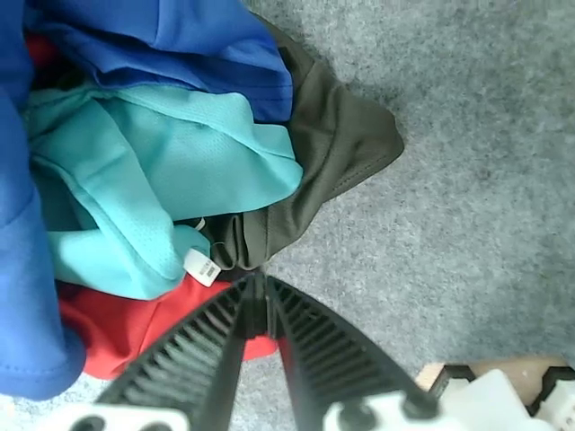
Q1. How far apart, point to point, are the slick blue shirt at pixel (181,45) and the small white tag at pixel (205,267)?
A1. About 3.5 in.

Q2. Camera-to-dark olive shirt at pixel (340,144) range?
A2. It's roughly 7.7 in from the lens.

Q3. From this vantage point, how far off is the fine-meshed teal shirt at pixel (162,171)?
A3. Close to 6.2 in.

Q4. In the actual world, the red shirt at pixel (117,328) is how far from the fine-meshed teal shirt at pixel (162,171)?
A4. Best guess: 2.8 in.

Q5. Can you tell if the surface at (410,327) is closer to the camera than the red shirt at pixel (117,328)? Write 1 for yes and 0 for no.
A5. 0

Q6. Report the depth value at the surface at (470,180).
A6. That's 8.6 in.

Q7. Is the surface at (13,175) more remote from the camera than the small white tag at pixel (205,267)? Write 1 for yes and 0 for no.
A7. 0

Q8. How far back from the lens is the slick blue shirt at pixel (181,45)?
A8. Around 6.4 in.

